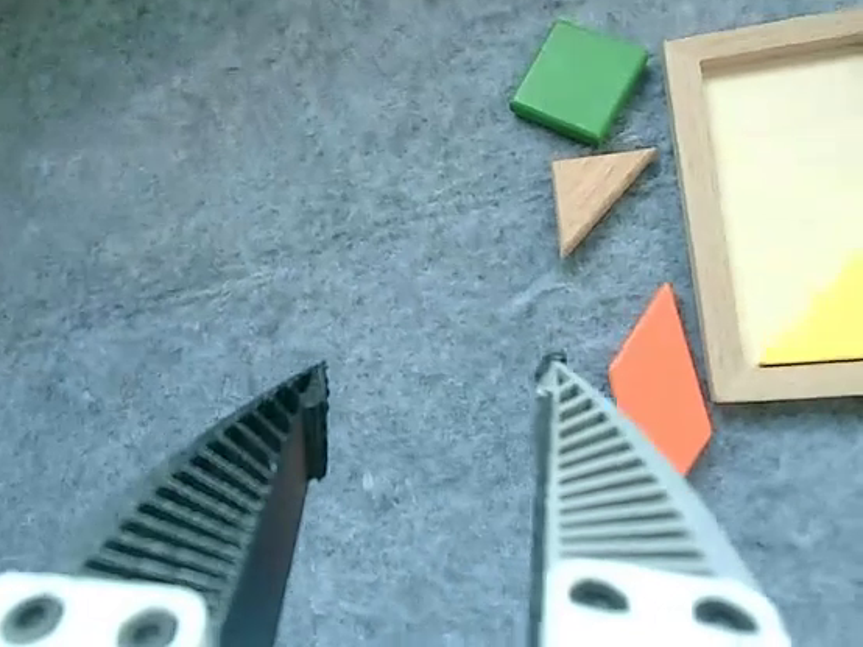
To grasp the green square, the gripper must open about 3.5cm.
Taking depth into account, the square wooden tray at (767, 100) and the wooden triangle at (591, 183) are 6.2cm apart.
